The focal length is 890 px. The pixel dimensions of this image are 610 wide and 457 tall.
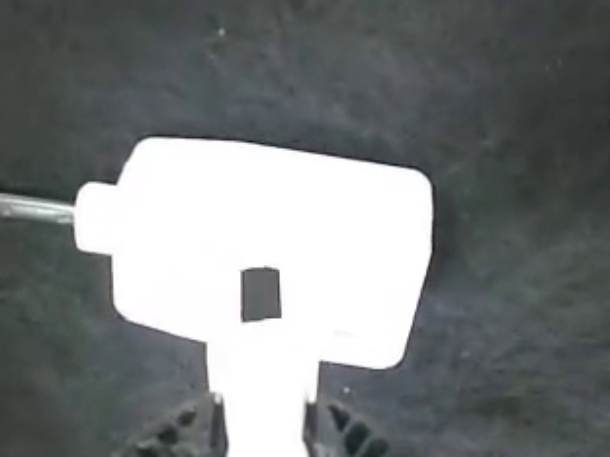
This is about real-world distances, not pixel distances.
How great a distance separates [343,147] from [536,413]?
0.075 metres

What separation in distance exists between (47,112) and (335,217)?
4.8 centimetres

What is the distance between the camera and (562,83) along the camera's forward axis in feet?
0.440

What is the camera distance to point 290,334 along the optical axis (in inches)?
5.07

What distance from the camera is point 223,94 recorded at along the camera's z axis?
138mm

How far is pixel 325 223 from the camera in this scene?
13.5 centimetres

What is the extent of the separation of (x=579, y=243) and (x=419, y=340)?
3.5 centimetres

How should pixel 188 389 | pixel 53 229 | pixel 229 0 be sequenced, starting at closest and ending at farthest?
pixel 229 0, pixel 53 229, pixel 188 389

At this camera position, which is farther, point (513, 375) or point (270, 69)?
point (513, 375)

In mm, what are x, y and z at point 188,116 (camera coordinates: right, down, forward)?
(-18, -17, 141)

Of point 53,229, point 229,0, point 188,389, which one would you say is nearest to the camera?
point 229,0

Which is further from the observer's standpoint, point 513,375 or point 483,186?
point 513,375

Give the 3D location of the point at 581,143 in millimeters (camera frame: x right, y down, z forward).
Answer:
(43, -13, 140)

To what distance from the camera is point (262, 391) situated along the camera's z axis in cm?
12.5

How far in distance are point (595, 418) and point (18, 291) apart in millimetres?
117

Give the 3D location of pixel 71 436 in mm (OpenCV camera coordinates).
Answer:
(-51, 45, 191)

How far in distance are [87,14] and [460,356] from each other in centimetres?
9.1

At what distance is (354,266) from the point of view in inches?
5.37

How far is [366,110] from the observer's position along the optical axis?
0.139 metres

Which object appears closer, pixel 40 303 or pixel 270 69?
pixel 270 69

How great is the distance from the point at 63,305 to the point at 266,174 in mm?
54

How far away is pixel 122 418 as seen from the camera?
186 millimetres

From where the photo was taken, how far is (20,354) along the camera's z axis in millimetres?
176
